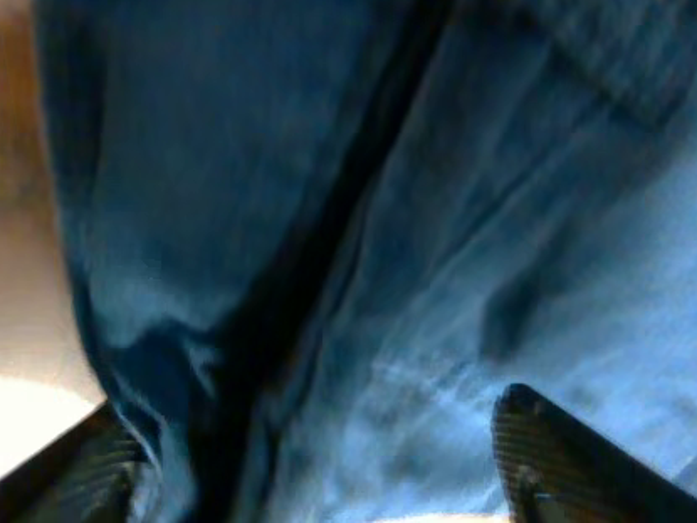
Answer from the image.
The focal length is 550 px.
### As viewed from the wrist camera, by how much is the denim at pixel (323, 254) above or below the gripper's line in inches?
1.2 up

### I'd like the distance from the camera to the denim at pixel (323, 254). In inches, please. Digits only.
3.4

